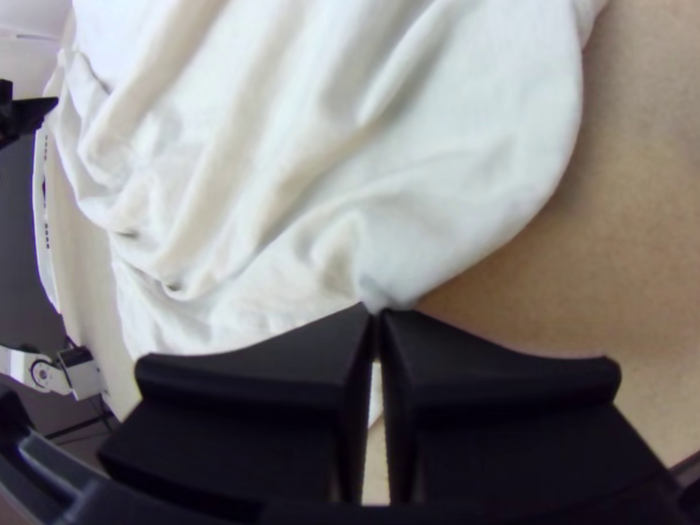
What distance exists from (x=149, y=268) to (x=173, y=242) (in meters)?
0.032

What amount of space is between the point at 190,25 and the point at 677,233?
20.8 centimetres

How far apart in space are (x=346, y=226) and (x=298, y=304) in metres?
0.036

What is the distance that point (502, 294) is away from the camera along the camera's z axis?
0.093 metres

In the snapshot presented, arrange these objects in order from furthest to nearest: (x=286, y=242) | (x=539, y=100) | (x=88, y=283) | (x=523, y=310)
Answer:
1. (x=88, y=283)
2. (x=286, y=242)
3. (x=523, y=310)
4. (x=539, y=100)

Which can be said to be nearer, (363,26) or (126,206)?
(363,26)

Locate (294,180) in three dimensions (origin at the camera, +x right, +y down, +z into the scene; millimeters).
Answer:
(-18, -26, 108)

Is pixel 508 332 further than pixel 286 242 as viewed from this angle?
No

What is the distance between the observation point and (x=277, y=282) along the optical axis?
0.398ft

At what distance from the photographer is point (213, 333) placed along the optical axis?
6.01 inches

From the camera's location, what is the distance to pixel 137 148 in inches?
6.32

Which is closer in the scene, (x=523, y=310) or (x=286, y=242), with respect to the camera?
(x=523, y=310)

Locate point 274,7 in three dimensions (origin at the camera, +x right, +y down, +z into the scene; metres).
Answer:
(-0.030, -0.091, 0.098)

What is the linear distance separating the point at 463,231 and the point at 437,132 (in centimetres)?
2.8

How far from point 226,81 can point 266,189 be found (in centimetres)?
5.2

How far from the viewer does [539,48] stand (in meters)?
0.065

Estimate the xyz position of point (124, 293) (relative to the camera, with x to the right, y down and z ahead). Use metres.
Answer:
(-0.148, 0.025, 0.191)

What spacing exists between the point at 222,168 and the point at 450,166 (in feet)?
0.284

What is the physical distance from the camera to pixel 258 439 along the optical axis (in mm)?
38

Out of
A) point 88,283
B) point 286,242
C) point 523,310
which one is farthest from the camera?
point 88,283

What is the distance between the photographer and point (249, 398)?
0.130 ft

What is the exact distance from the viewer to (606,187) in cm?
7.1

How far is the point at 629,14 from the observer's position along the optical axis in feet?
0.172
